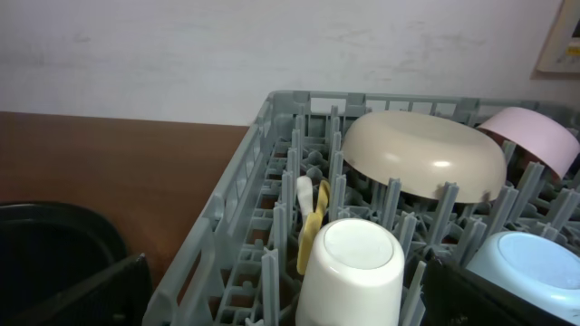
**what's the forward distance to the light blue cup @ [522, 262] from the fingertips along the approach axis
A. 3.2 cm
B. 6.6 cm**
B.

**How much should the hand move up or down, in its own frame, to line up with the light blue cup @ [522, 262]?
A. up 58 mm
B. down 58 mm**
B.

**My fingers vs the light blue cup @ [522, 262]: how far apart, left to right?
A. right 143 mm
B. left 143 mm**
A.

